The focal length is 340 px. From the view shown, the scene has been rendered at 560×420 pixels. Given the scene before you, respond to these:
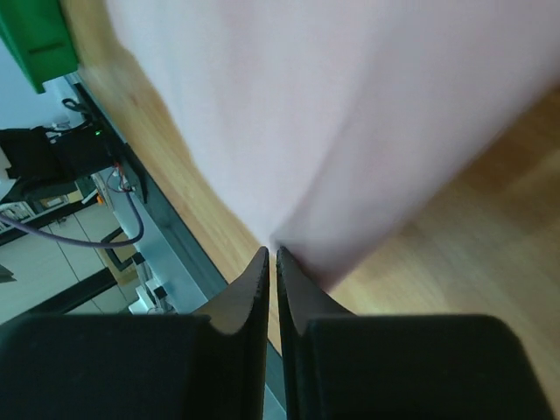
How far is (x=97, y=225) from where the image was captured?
4437mm

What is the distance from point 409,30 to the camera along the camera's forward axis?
8.9cm

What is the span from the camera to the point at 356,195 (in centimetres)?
12.6

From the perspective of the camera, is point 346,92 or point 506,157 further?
point 346,92

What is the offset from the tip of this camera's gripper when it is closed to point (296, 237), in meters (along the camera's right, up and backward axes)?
(0.011, 0.006, -0.021)

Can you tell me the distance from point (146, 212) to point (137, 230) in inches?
8.84

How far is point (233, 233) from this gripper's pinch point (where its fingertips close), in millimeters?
146

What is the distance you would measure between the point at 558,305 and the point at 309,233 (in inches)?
3.62

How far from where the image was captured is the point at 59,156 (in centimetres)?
44.0

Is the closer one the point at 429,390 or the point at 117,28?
the point at 429,390

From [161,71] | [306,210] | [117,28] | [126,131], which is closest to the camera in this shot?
[306,210]

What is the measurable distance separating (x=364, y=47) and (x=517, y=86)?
1.66 inches

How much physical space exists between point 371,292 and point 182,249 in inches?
13.52

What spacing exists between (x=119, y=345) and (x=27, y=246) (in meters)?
5.403

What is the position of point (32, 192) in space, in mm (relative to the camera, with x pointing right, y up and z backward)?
(-300, 19, -413)

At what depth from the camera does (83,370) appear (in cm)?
3.1

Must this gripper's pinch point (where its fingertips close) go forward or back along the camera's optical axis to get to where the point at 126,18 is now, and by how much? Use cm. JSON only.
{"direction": "forward", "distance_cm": 9.8}

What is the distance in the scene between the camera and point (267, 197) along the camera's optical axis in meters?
0.190

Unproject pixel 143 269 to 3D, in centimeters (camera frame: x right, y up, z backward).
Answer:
(-37.1, -17.2, -94.7)

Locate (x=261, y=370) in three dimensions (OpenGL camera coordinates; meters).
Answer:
(-0.004, -0.043, -0.090)

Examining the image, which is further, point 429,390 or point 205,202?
point 205,202

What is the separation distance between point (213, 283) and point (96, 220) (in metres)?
4.672

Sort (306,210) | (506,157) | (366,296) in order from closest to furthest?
(506,157)
(306,210)
(366,296)

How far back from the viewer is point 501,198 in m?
0.098

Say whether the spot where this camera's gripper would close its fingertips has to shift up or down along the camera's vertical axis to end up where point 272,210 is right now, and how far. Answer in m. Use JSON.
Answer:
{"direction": "up", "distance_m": 0.019}

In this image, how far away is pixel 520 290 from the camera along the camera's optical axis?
0.107 m

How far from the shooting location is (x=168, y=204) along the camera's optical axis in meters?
0.418
